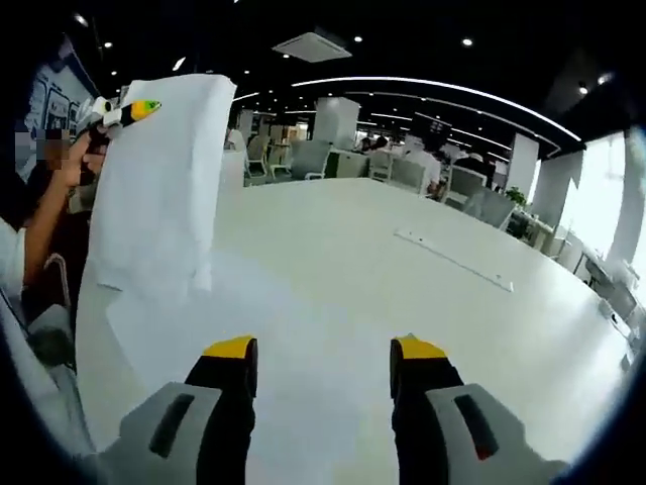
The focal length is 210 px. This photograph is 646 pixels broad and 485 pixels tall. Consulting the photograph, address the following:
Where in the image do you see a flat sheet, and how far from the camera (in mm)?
(303, 333), 188 mm

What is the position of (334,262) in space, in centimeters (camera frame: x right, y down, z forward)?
(1.6, 2.4, 30.9)

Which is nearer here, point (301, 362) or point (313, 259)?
point (301, 362)

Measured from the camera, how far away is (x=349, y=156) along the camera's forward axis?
3.418 metres

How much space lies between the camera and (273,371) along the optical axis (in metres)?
0.147

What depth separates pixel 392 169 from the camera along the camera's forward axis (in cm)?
214.0

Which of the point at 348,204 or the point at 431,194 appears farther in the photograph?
the point at 431,194

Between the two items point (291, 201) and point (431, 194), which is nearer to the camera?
point (291, 201)

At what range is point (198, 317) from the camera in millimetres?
178

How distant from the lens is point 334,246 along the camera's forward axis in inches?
13.97

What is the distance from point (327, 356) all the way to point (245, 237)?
24.4 centimetres

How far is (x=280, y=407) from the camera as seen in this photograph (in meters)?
0.119

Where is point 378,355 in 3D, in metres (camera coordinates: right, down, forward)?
(0.050, 0.101, 0.173)

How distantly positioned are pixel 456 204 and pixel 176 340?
2474mm

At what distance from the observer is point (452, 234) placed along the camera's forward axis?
0.502m

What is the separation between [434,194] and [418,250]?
6.933 ft

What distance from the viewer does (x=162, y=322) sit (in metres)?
0.158

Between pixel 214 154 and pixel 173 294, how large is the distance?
7.09 inches

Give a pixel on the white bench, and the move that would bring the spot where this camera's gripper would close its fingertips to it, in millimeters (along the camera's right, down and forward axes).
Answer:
(424, 303), offset (119, 19, 117)
